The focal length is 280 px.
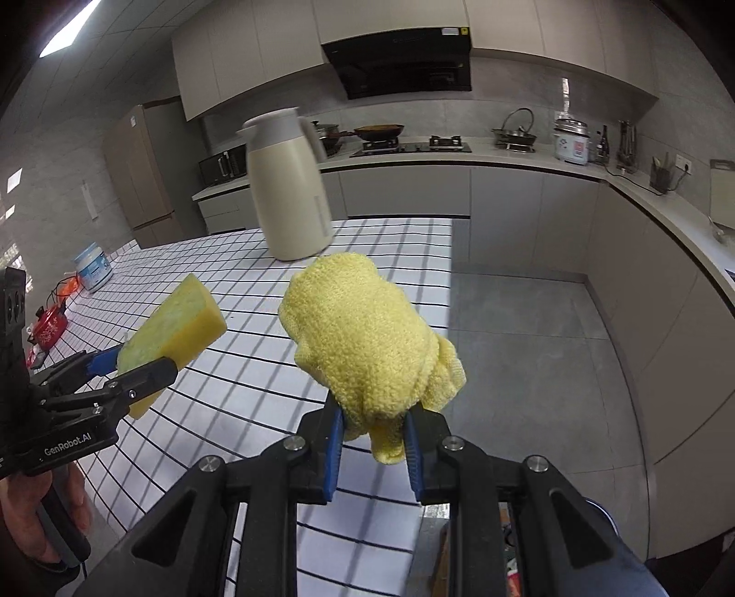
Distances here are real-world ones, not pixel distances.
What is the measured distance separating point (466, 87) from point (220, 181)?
6.298 ft

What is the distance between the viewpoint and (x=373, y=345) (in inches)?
4.49

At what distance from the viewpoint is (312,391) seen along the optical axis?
26.1cm

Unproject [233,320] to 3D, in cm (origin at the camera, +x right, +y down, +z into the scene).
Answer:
(-19.3, 0.6, 36.4)

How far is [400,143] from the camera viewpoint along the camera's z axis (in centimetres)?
166.9

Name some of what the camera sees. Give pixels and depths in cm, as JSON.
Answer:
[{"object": "sponge", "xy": [177, 331], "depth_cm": 13.0}, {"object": "checked counter", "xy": [257, 391], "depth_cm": 26.8}, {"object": "yellow cloth", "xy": [367, 348], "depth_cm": 11.3}]

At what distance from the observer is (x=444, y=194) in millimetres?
1427

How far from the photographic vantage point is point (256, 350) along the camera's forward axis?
313 mm

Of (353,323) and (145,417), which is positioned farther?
(145,417)

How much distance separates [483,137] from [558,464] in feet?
6.419

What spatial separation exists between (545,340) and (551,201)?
0.774m

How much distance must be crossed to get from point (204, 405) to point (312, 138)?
1.454 feet

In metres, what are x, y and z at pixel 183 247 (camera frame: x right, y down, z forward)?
(-0.532, -0.196, 0.658)

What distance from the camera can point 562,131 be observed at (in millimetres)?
1030

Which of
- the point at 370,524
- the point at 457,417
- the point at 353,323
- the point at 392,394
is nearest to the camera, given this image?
the point at 392,394

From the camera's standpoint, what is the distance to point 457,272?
1770 mm

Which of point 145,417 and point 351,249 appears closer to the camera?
point 145,417

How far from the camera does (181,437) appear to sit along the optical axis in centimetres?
22.8
